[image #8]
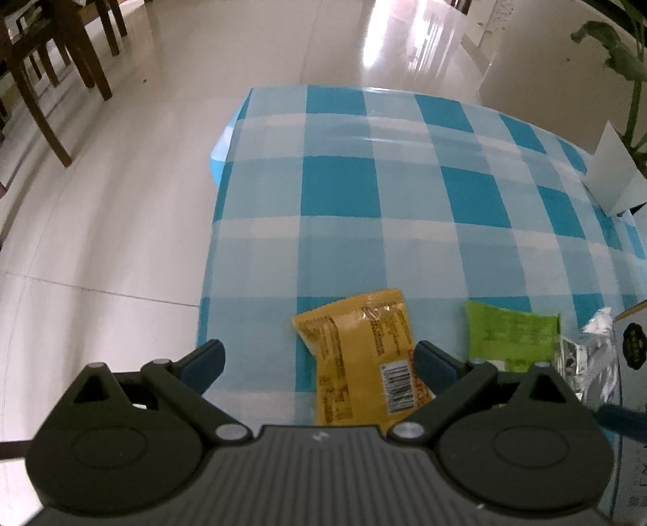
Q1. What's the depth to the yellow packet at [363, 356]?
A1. 14.5 cm

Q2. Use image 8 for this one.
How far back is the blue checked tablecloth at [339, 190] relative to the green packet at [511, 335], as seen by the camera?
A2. 4.4 cm

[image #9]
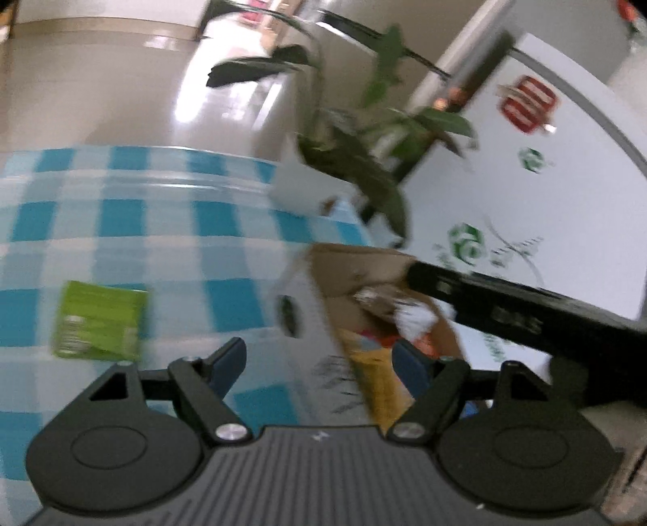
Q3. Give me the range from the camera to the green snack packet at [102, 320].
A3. 19.3 cm

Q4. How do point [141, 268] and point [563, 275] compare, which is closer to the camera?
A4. Point [141, 268]

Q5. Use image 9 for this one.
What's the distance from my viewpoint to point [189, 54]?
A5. 146.8 cm

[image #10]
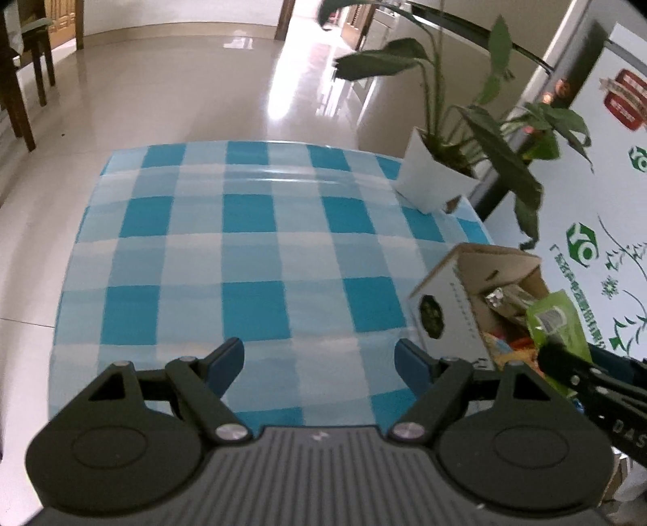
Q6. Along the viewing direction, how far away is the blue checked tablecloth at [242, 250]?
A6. 27.5 cm

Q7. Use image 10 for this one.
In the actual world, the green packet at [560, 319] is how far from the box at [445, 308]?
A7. 10.6 cm

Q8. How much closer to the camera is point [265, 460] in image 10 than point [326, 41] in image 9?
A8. 59.3 cm

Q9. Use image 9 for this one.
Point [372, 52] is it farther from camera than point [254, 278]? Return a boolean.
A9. True

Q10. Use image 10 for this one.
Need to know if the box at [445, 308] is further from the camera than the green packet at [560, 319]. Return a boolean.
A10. True

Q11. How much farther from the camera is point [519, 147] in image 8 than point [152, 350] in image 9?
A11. 4.0 cm

